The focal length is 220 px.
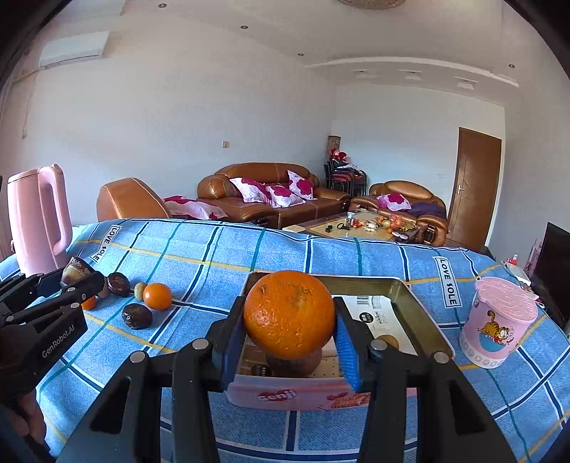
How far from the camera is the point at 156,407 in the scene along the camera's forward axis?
0.049m

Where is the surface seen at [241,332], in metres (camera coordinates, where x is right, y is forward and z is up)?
(-0.021, 0.091, -0.039)

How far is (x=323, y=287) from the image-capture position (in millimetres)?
102

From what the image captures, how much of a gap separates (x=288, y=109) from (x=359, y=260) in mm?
3532

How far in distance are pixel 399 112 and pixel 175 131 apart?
3.782 m

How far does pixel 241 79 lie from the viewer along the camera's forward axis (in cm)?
226.6

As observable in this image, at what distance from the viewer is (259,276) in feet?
0.861

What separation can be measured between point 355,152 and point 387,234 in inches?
116.02

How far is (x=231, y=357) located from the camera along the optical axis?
0.074 m

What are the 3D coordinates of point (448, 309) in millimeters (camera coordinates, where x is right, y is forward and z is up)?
(240, 252, -96)

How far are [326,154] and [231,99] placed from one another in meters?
2.387

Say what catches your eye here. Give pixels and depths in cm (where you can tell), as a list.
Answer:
- open pink tin box (409,295): 23.4 cm
- small green fruit (140,288): 23.9 cm
- cartoon cat (498,323)

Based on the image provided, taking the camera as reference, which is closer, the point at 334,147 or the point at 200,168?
the point at 200,168

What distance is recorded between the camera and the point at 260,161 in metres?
3.001

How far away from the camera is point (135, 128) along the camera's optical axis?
5.161ft

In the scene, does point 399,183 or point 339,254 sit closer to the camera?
point 339,254

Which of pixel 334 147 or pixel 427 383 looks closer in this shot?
pixel 427 383

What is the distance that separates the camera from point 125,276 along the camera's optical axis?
11.14 inches
